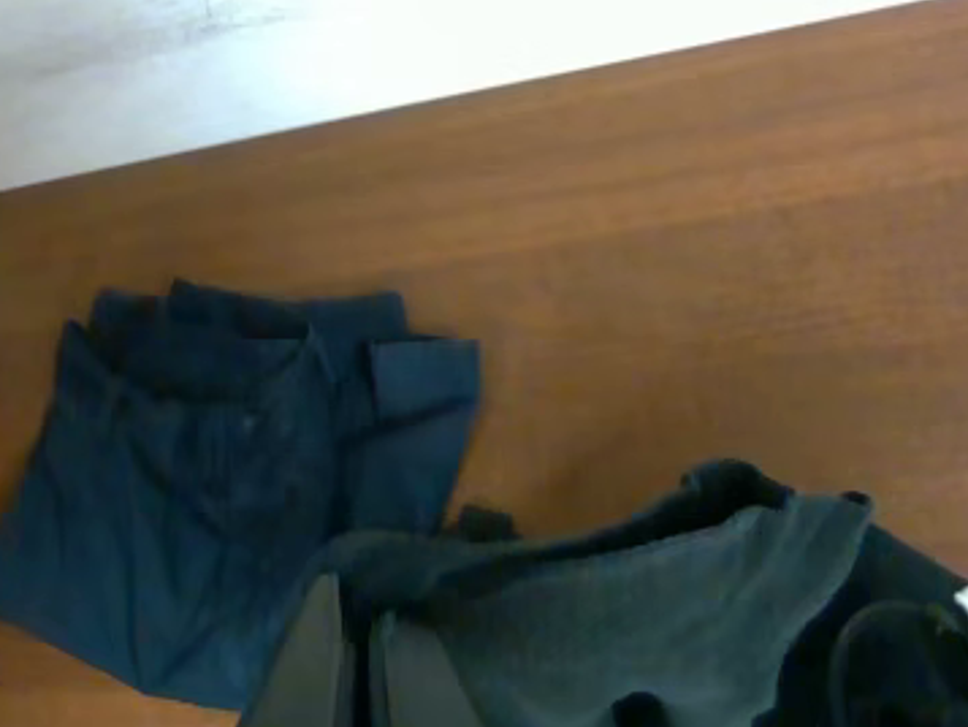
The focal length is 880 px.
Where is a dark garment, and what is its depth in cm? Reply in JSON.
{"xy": [258, 419], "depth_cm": 55.2}
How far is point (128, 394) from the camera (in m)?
0.572
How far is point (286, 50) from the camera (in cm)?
65.1
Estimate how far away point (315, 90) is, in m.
0.692
